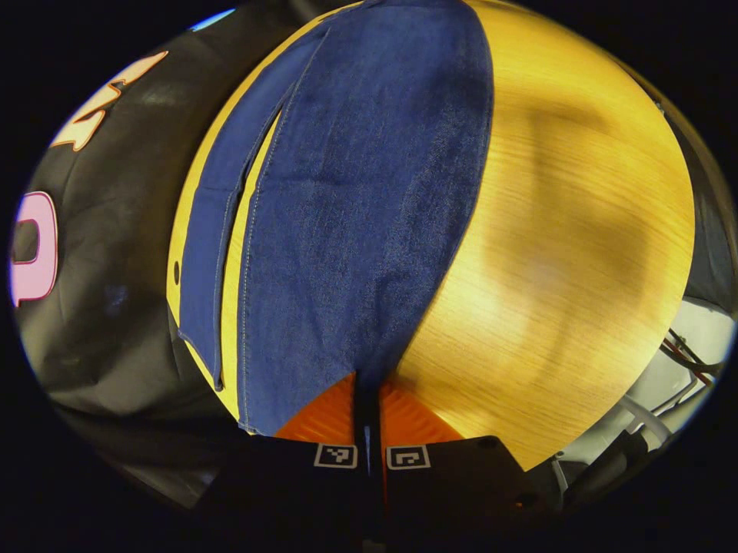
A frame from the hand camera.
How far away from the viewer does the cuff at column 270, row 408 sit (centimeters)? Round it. 20 cm.
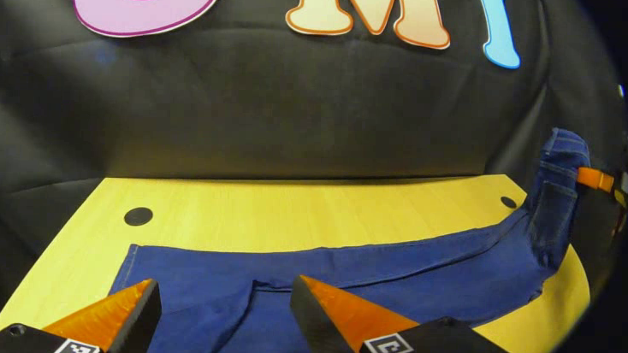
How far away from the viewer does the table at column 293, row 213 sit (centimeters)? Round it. 49 cm.
